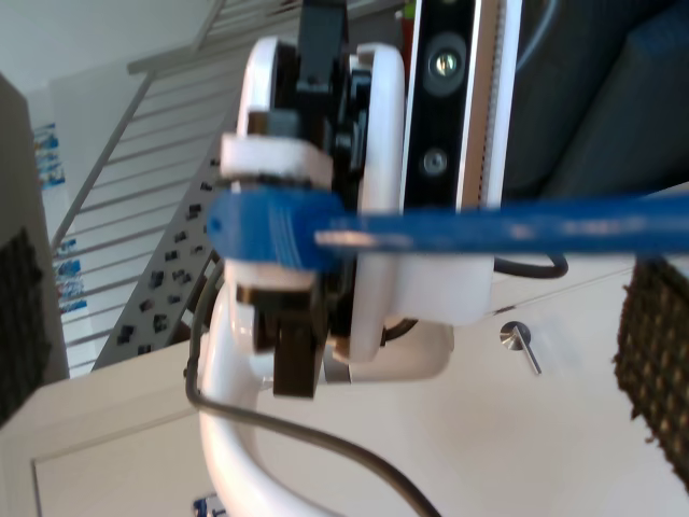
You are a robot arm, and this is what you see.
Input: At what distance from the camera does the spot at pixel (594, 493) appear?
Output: 1.35 metres
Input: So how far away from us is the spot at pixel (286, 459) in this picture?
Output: 1.42 metres
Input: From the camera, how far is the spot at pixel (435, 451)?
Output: 1.42 metres
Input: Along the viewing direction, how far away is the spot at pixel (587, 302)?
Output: 1.48 metres
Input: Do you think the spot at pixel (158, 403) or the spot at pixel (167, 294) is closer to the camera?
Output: The spot at pixel (158, 403)
